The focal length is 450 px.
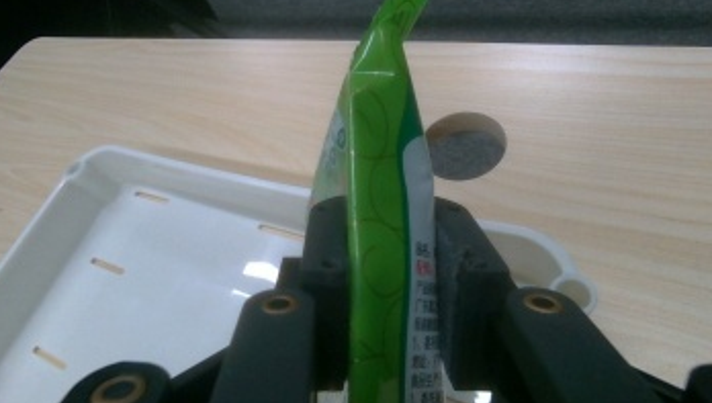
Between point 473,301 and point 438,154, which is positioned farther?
point 438,154

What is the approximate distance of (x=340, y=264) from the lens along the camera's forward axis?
0.258ft

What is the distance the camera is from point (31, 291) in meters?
0.283

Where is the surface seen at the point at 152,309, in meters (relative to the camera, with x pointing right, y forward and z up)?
(-0.122, 0.263, -0.065)

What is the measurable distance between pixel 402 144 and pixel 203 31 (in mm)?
1362

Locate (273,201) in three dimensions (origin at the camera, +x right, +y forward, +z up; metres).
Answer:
(-0.046, 0.245, 0.000)

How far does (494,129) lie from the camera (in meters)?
0.259

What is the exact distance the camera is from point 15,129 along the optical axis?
42.1 cm

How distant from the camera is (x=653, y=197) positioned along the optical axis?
0.214 m

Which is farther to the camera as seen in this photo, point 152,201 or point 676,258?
point 152,201

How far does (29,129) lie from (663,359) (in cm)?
51.0

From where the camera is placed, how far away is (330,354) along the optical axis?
78mm

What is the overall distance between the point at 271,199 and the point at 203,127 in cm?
12.9

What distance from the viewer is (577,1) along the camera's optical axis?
107.7 centimetres

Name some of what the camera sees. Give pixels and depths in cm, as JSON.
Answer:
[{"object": "round grey disc", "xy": [465, 146], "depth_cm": 26.4}, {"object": "white tray", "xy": [95, 295], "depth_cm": 28.1}, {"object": "green packet", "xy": [379, 203], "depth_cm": 8.3}]

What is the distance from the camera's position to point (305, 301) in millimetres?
72

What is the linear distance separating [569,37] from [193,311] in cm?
107.0

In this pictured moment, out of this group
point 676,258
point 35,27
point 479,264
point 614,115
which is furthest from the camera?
point 35,27
